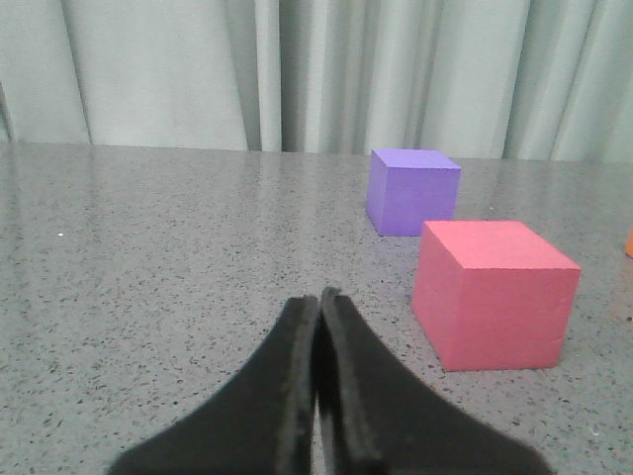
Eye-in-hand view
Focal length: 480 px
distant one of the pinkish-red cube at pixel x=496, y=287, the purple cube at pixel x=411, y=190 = the purple cube
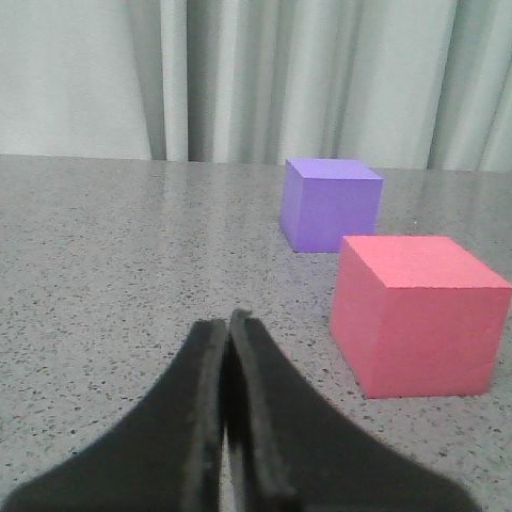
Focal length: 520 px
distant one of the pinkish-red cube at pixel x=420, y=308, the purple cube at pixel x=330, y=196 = the purple cube
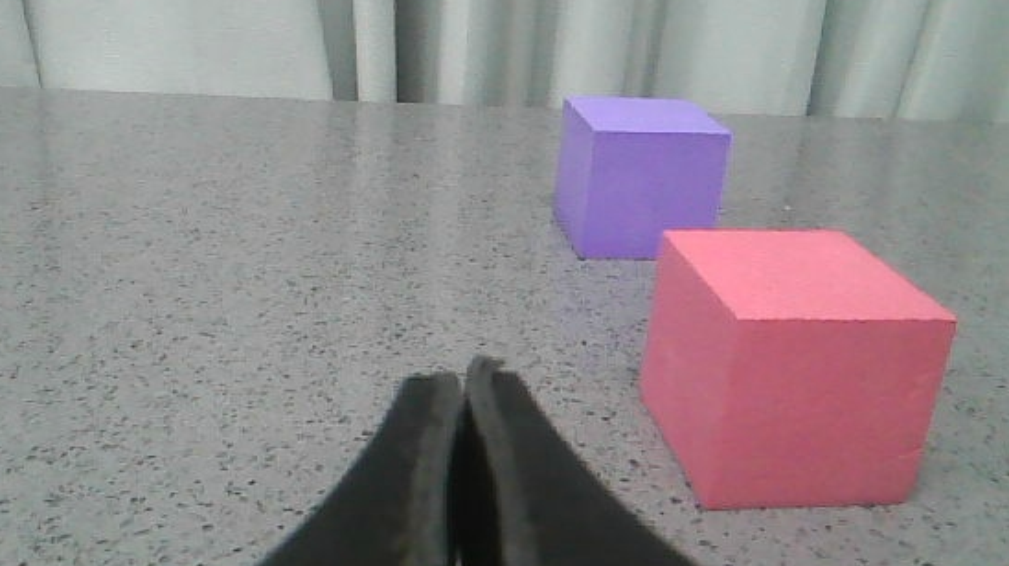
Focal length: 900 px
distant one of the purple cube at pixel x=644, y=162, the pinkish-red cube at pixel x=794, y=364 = the purple cube
